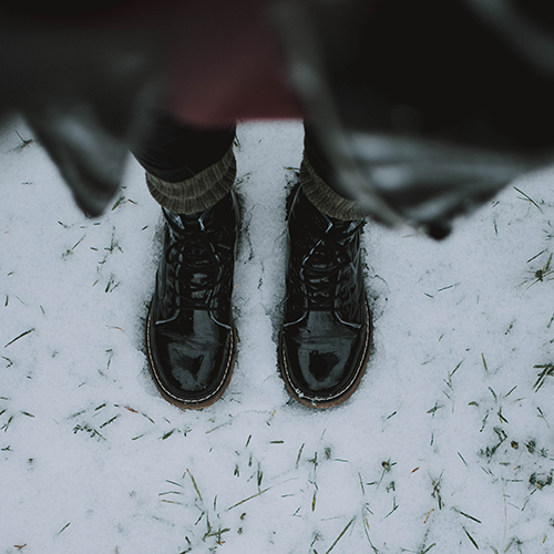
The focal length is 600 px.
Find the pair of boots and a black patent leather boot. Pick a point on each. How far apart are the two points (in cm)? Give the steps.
Pair of boots: at (306, 317), depth ~ 73.7 cm
Black patent leather boot: at (324, 308), depth ~ 72.9 cm
Offset in the image plane ~ 2.4 cm
Depth offset = 73.7 - 72.9 = 0.8 cm
Total distance = sqrt(offset in the image plane**2 + depth offset**2) = sqrt(2.4**2 + 0.8**2) = 2.5 cm
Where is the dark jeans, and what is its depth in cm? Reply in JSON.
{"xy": [204, 151], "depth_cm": 53.4}
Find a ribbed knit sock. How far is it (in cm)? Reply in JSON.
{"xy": [195, 187], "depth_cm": 56.4}
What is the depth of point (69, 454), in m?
0.785
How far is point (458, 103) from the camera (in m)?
0.393
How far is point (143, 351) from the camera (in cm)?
80.4
